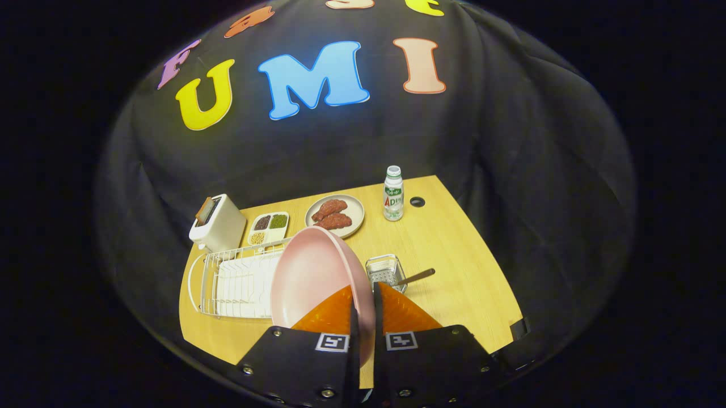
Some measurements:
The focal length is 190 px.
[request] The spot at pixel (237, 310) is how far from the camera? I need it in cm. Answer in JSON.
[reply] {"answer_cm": 34.9}
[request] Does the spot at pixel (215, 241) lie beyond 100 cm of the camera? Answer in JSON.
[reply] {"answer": false}
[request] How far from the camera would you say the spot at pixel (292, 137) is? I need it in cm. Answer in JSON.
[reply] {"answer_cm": 56.1}
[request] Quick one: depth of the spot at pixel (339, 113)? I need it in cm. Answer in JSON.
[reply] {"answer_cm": 53.1}
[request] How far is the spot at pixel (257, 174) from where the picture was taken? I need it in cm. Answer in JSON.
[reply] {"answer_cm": 62.7}
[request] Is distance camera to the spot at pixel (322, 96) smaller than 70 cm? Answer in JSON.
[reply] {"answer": true}
